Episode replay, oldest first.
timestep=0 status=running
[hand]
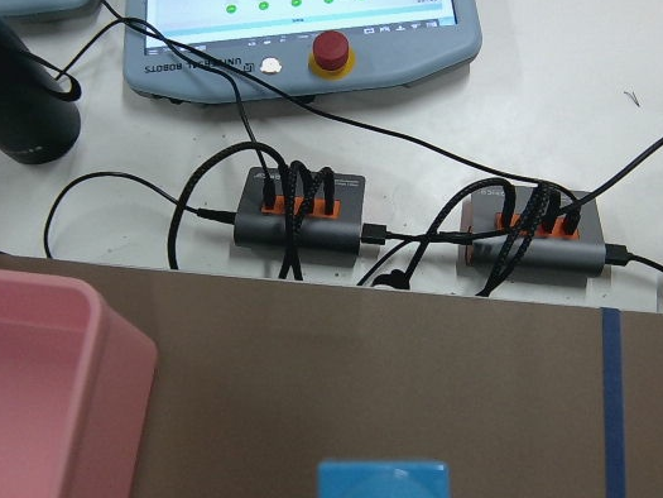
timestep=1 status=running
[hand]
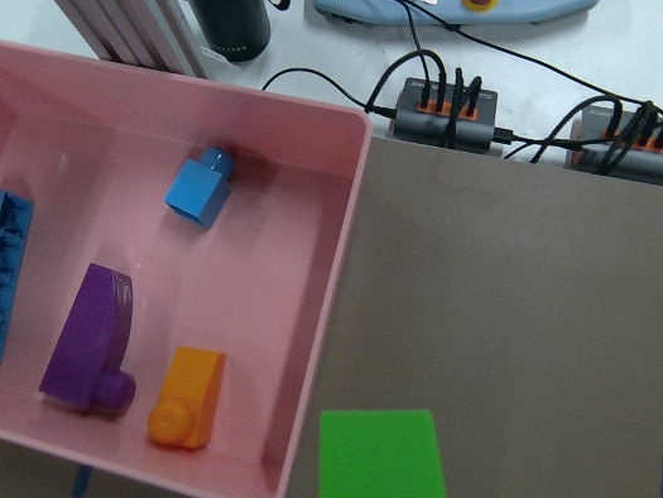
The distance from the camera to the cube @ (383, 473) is 6.1 inches.
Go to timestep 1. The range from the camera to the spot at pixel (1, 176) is 19.2 inches.
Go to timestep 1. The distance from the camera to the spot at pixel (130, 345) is 17.5 inches.
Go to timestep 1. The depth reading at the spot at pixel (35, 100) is 18.9 inches.
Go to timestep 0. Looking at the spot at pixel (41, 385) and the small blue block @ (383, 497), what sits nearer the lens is the small blue block @ (383, 497).
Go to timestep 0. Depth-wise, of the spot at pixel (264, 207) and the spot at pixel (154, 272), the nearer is the spot at pixel (154, 272).
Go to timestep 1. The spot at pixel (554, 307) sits 17.0 inches from the camera.
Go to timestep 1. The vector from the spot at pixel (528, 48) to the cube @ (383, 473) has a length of 22.1 inches.
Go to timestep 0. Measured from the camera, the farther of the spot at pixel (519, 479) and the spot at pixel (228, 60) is the spot at pixel (228, 60).
